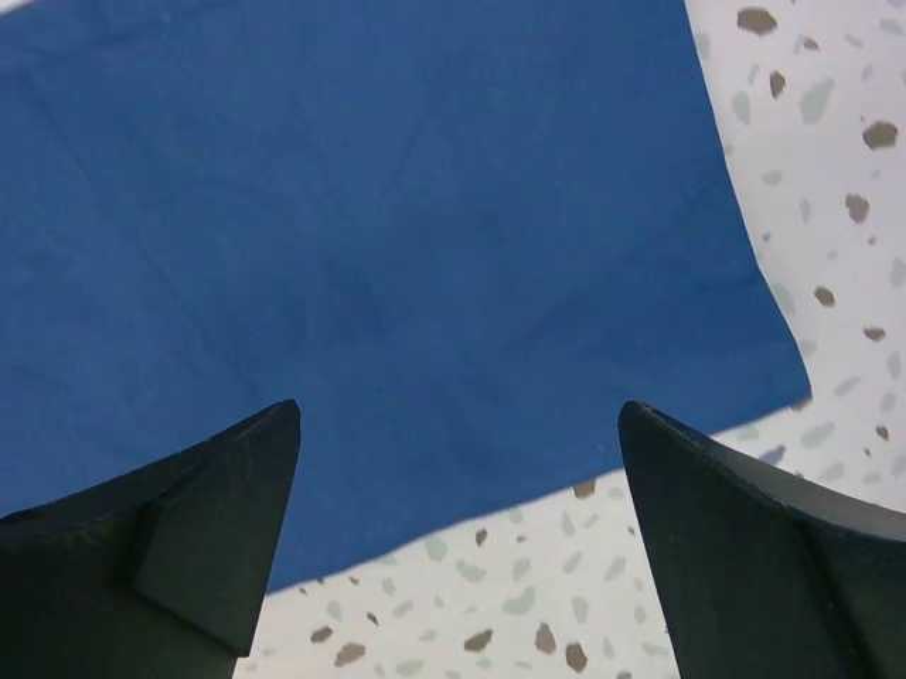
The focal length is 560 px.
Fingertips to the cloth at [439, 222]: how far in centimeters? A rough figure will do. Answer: 16 cm.
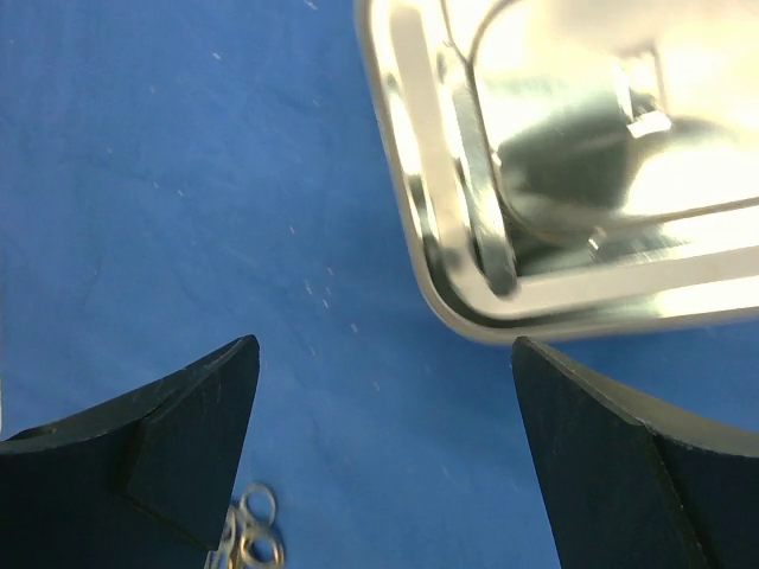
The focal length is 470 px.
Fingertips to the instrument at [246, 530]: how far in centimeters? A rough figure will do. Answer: 20 cm.
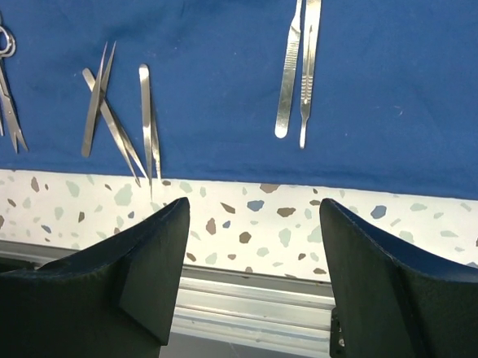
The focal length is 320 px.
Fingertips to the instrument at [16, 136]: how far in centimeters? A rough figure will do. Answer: 36 cm.
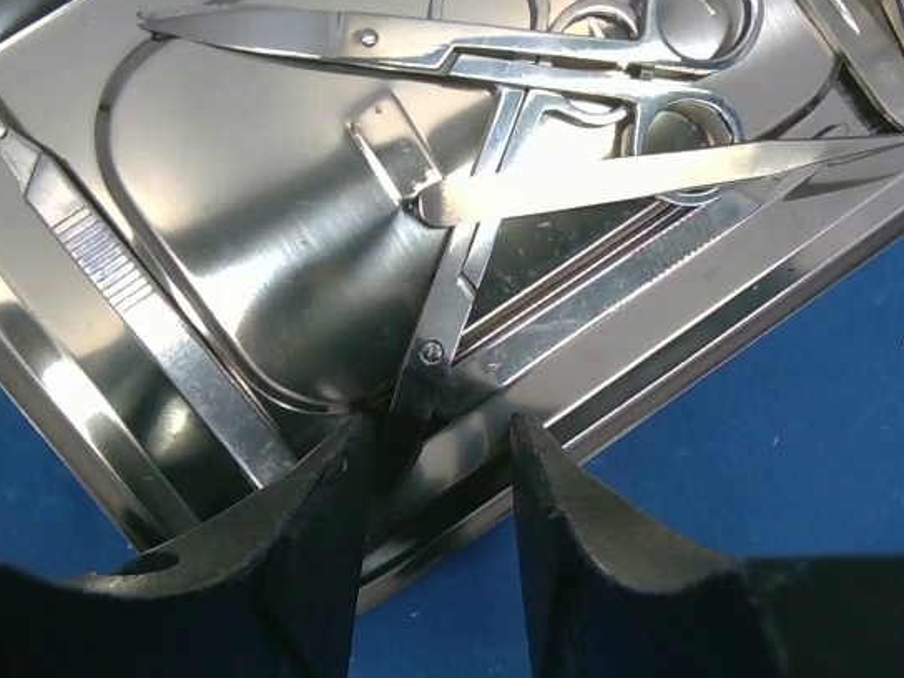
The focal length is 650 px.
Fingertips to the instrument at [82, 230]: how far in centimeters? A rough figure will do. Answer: 9 cm.
